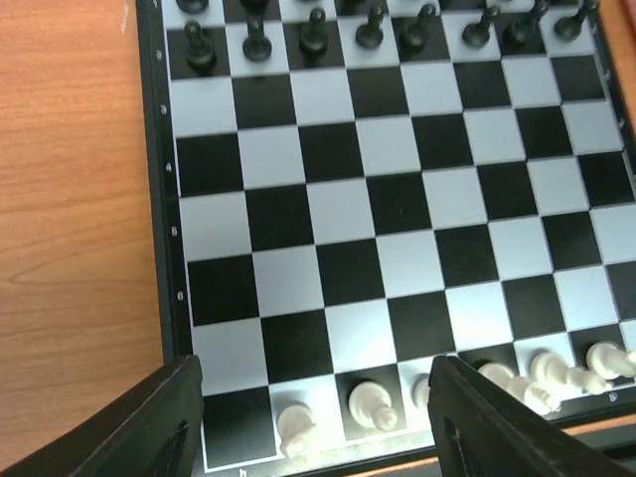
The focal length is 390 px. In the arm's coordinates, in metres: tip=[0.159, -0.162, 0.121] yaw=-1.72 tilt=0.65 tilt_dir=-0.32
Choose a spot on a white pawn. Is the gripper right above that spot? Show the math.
White pawn: at (608, 360)
Spot straight below the gripper: (292, 351)
Offset right in the picture ~ 0.159 m
Offset up in the picture ~ -0.005 m
Picture right, in the arm's axes = (cos(yaw), sin(yaw)) = (cos(-1.72), sin(-1.72)) = (-0.149, -0.989)
Picture up, in the arm's axes = (-sin(yaw), cos(yaw)) = (0.989, -0.149)
Move = offset right * picture right + offset up * picture up = 0.159 * (-0.149, -0.989) + (-0.005) * (0.989, -0.149) = (-0.029, -0.157) m
Target = tip + move = (0.159, -0.162) + (-0.029, -0.157) = (0.130, -0.319) m
Distance to move = sqrt((-0.029)**2 + (-0.157)**2) = 0.160 m
Lined up (within 0.02 m)? 0.160 >= 0.02, so no
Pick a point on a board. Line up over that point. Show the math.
Board: at (370, 214)
Spot straight below the gripper: (292, 351)
Offset right in the picture ~ 0.039 m
Offset up in the picture ~ 0.069 m
Picture right, in the arm's axes = (cos(yaw), sin(yaw)) = (cos(-1.72), sin(-1.72)) = (-0.149, -0.989)
Picture up, in the arm's axes = (-sin(yaw), cos(yaw)) = (0.989, -0.149)
Move = offset right * picture right + offset up * picture up = 0.039 * (-0.149, -0.989) + 0.069 * (0.989, -0.149) = (0.062, -0.049) m
Target = tip + move = (0.159, -0.162) + (0.062, -0.049) = (0.221, -0.211) m
Distance to move = sqrt(0.062**2 + (-0.049)**2) = 0.079 m
Lined up before the move (within 0.02 m)? 0.079 >= 0.02, so no
